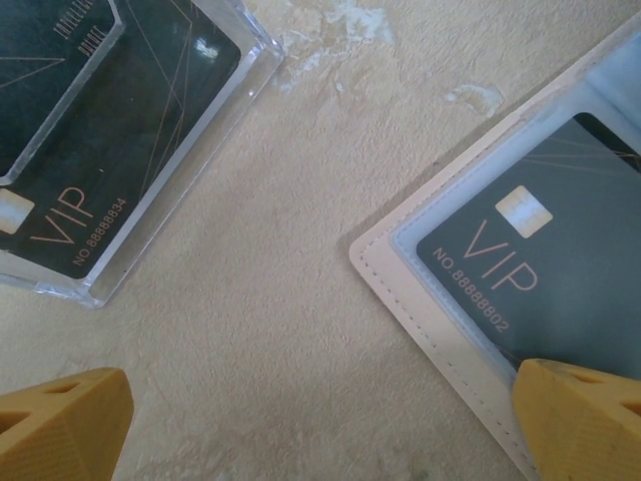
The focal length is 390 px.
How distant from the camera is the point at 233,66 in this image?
0.394 ft

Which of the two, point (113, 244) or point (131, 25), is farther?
point (113, 244)

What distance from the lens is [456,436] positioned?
0.099m

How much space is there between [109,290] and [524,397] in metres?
0.125

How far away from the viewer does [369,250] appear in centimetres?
11.2

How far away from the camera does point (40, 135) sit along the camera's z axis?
9.8cm

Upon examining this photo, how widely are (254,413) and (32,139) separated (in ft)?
0.308

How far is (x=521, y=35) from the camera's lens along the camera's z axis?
11.1 centimetres

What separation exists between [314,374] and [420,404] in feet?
0.096

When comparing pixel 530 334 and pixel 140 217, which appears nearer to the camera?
pixel 530 334

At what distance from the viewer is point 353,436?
0.344ft

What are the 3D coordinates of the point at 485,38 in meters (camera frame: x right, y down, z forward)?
(0.049, -0.058, 0.113)

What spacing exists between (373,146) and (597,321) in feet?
0.238

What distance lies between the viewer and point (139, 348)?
0.124m

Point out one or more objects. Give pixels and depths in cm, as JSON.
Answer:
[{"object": "beige card holder", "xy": [421, 310], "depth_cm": 10.6}]

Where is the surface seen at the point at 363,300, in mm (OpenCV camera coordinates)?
(13, 17, 110)

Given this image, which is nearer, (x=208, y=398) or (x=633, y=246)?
(x=633, y=246)

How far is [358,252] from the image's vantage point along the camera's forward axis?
4.42 inches
